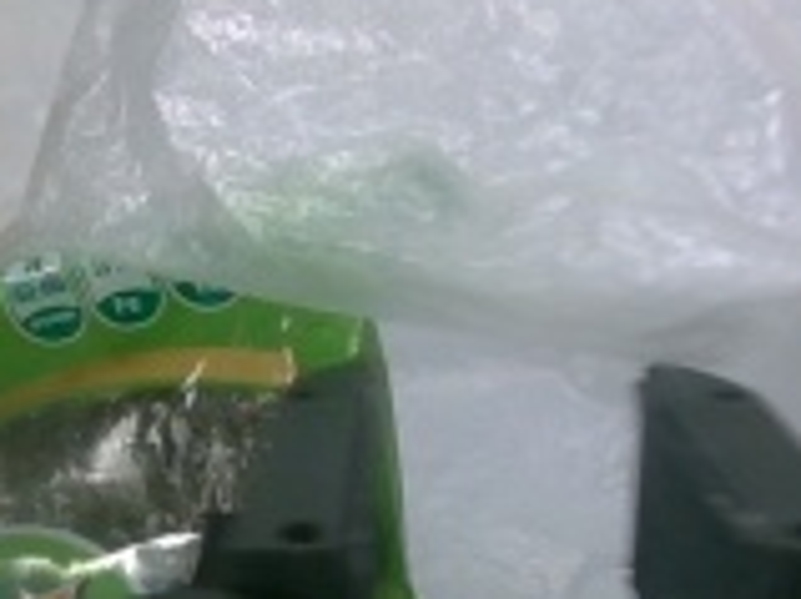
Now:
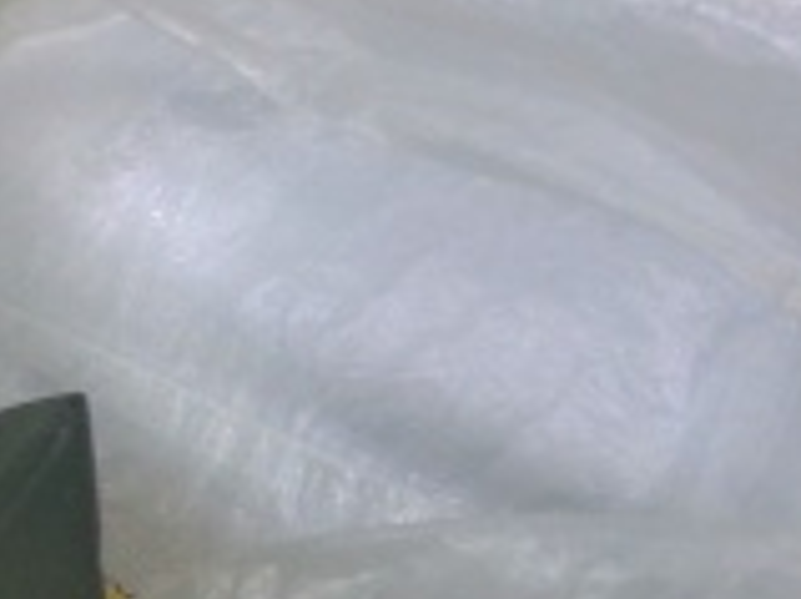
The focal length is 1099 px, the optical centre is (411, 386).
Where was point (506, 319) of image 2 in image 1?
out of view
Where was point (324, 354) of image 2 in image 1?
out of view
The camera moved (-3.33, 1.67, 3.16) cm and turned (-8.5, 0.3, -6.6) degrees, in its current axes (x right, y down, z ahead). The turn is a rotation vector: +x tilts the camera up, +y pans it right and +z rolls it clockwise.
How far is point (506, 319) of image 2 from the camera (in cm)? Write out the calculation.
Match in image 1: out of view, so can't triangulate
Depth by eye ≈ 16.1 cm
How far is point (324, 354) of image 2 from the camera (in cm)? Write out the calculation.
Match in image 1: out of view, so can't triangulate
Depth by eye ≈ 16.5 cm
